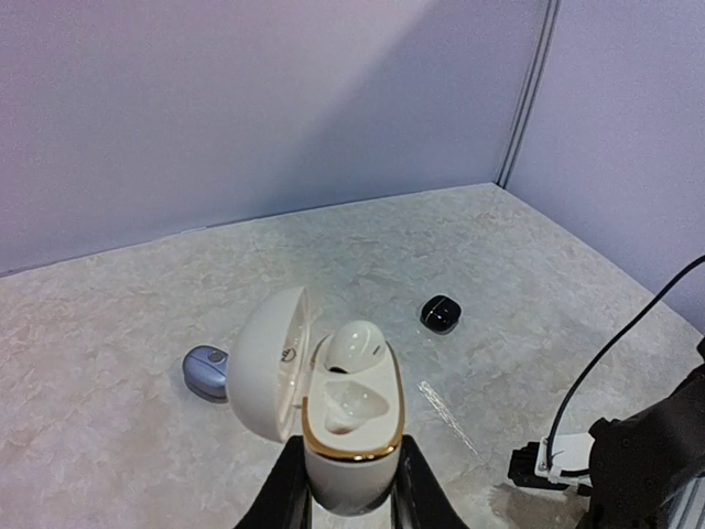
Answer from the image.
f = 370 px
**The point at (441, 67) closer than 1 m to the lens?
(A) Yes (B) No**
(A) Yes

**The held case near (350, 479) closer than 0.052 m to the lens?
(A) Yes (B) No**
(B) No

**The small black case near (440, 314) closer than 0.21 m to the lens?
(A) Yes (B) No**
(B) No

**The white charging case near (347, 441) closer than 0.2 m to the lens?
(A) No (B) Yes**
(B) Yes

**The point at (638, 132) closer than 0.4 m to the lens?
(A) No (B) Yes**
(A) No

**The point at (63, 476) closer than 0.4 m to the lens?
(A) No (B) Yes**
(B) Yes

